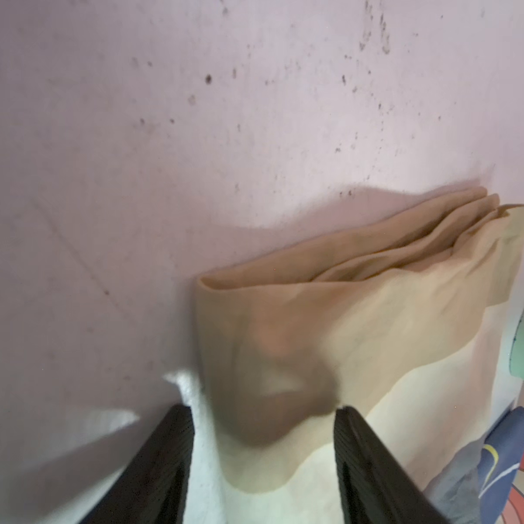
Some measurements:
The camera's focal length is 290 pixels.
Q: From the fingertips, how far forward (along the gripper axis) is the cloth @ (504, 444) (metres)? No need to be exact.
A: 0.15
Q: From the gripper's perspective, how far above or below its aim is the cloth @ (504, 444) (metres)? No need to be exact. Use signs: + is up.
A: -0.25
Q: How far must I translate sideways so my jaws align with the cloth @ (504, 444) (metres)? No need to be exact. Count right as positive.
A: 0.28
